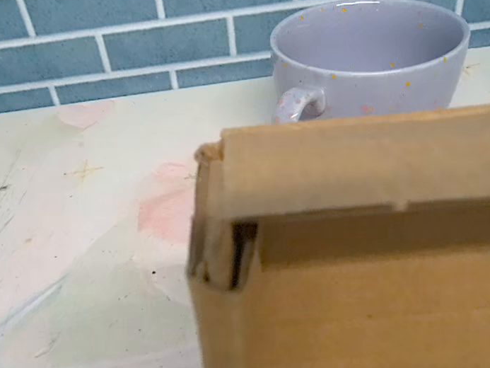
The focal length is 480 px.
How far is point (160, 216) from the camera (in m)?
0.317
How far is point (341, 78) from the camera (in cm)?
26.0
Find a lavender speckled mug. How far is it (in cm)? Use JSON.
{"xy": [363, 56], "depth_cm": 35.3}
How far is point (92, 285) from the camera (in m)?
0.277
